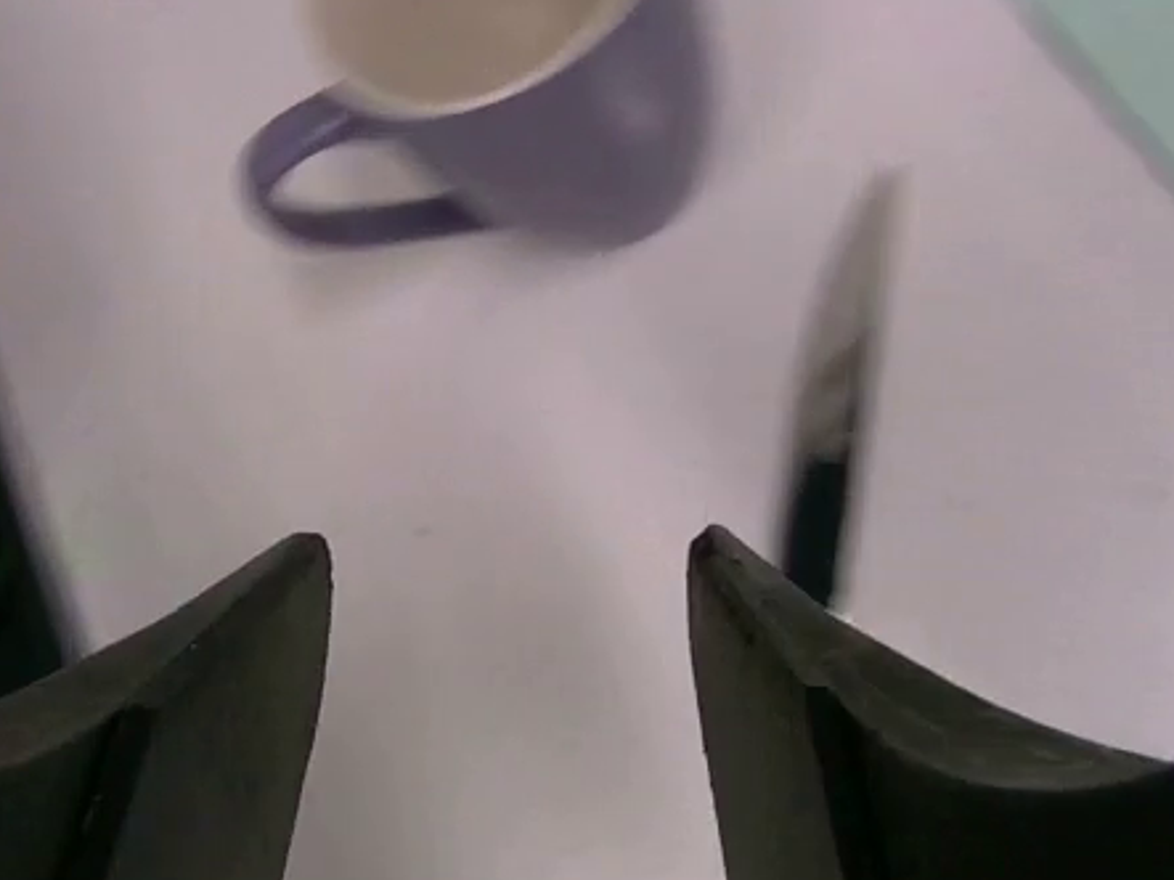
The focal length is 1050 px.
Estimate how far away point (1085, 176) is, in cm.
25.4
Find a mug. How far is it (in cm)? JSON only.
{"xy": [547, 1], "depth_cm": 26.0}
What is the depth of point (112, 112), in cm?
37.1
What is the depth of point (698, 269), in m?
0.283
